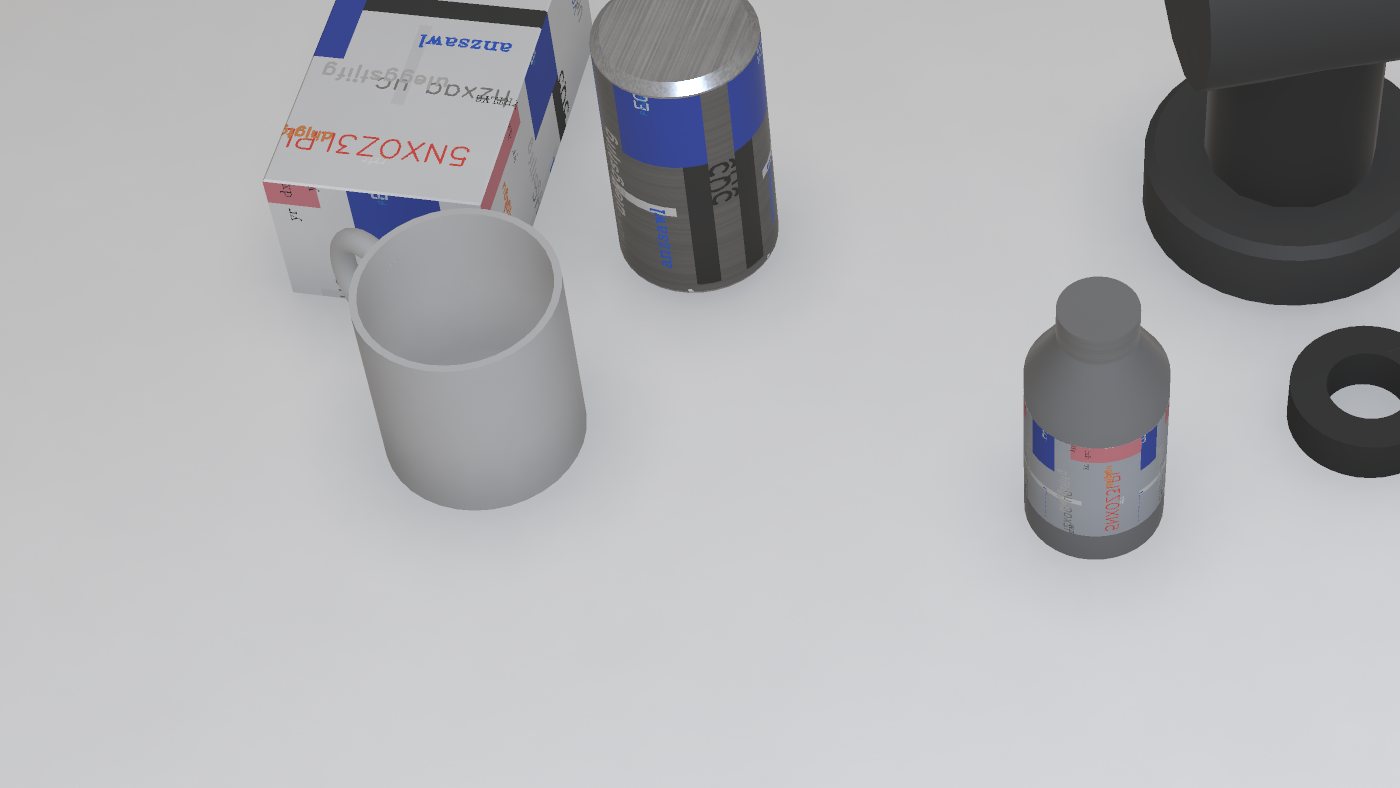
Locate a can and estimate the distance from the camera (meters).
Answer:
(686, 139), 1.225 meters

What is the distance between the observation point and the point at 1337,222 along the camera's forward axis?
1.251m

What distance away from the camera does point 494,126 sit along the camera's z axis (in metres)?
1.273

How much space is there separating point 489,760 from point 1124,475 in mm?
254

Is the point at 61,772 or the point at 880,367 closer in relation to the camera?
the point at 61,772

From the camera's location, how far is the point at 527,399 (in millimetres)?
1200

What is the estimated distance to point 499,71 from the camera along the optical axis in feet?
4.238

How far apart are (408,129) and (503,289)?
7.9 cm

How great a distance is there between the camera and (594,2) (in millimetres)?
1411

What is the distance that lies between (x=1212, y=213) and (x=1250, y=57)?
0.333ft

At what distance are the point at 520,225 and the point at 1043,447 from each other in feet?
0.713

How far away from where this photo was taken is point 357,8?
4.336 feet

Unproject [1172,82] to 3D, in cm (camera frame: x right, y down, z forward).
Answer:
(20.0, -13.2, 135.3)

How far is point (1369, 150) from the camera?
1.253 metres

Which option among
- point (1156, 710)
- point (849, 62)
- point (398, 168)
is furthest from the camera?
point (849, 62)

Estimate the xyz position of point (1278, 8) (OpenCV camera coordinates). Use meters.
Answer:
(0.210, -0.140, 1.159)

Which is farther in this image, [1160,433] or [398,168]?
[398,168]

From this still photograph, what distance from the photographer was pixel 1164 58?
4.468 ft
